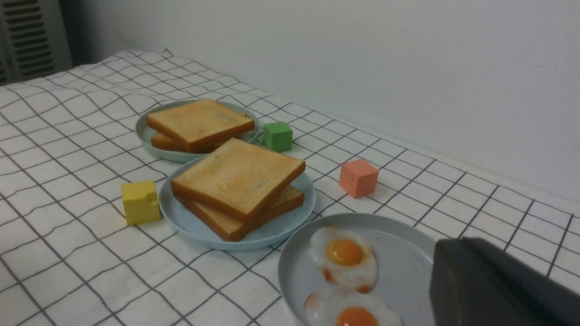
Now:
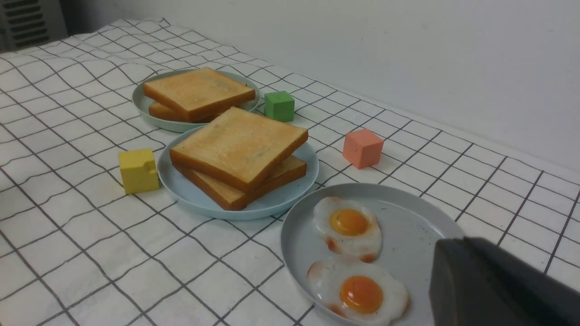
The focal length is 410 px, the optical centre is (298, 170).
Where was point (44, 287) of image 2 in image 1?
[47, 320]
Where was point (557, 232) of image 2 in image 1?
[548, 261]
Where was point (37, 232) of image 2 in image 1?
[40, 263]
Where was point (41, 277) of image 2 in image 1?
[44, 309]
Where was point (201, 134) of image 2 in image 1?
[202, 165]
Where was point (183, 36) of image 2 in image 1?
[185, 67]
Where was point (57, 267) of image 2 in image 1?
[59, 299]
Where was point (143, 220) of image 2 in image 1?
[144, 251]
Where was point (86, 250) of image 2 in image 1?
[88, 282]
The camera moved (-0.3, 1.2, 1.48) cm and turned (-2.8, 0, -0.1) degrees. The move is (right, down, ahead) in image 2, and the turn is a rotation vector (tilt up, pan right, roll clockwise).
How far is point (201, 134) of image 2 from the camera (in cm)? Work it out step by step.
Match in image 1: (202, 165)
Lens distortion: small
Corrected for the turn = (202, 165) rotated by (2.8, 0, 0.1) degrees = (202, 145)
Parallax in y = 145 - 134 = 11 px
Pixels from centre = 145 - 170 = -25 px
Depth = (focal length * move down - pixels from centre * move ahead) / parallax = (410 * 1.2 - (-25) * 1.48) / 11 = (492 - (-37)) / 11 = 529 / 11 = 48.1 cm
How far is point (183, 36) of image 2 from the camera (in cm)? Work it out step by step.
Match in image 1: (185, 67)
Lens distortion: small
Corrected for the turn = (185, 67) rotated by (2.8, 0, 0.1) degrees = (184, 45)
Parallax in y = 45 - 36 = 9 px, too small to triangulate
Depth: about 85.9 cm
